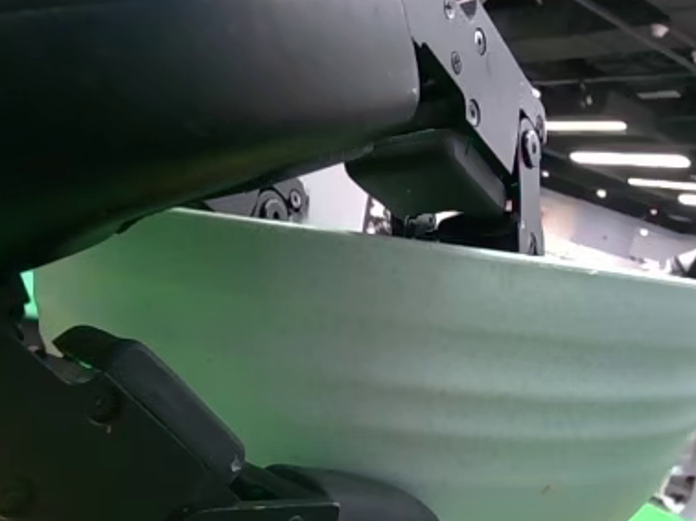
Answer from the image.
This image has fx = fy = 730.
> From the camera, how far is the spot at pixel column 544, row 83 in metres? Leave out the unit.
5.96
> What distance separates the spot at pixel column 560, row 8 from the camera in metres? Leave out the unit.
5.16
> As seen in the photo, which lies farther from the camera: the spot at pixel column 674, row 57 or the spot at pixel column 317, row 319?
spot at pixel column 674, row 57
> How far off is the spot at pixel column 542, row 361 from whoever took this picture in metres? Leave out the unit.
0.11
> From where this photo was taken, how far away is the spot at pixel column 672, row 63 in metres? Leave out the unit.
5.36
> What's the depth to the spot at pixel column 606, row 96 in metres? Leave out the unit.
5.83
